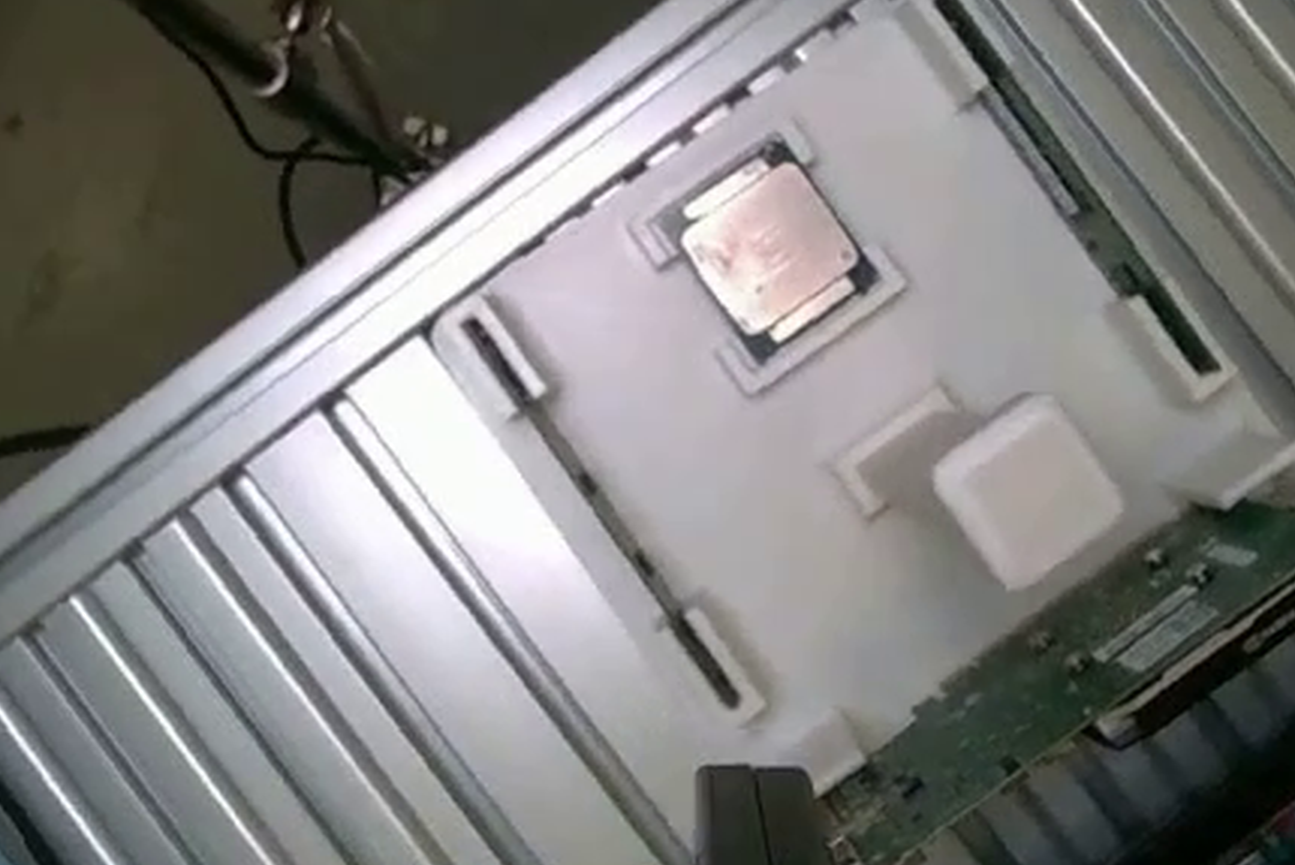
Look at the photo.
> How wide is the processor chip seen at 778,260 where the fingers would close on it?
0.043 m
